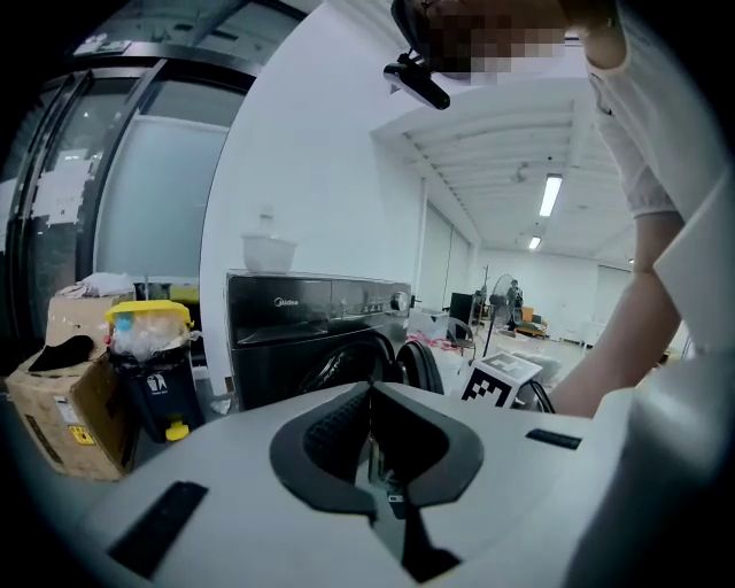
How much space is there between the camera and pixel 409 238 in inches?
84.59

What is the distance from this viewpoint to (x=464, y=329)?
7.637 ft

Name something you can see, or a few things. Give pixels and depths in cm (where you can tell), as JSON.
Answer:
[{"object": "washing machine", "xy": [304, 310], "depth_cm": 34.9}, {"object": "yellow-lidded bin", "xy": [149, 368]}, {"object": "cardboard box", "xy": [63, 402]}]

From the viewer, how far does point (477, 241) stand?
453.9 cm

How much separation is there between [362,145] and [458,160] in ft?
4.828

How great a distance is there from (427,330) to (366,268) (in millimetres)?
950

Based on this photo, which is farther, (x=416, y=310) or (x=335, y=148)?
(x=416, y=310)

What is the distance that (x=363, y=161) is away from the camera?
1413 millimetres

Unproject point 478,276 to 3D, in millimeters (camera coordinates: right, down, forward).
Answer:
(3319, -599, 4577)

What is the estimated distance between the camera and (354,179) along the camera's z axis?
1393mm

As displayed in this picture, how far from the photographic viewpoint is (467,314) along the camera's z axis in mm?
2754

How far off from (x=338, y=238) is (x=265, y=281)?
121.6 centimetres

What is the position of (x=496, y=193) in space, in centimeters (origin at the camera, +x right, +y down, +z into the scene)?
(228.3, -180.4, 233.5)

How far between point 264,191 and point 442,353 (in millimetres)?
1693

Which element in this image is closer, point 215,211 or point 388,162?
point 215,211

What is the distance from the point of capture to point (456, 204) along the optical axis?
299.1 centimetres

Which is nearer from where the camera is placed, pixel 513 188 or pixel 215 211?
pixel 215 211

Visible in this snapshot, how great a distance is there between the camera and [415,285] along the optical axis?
2364mm
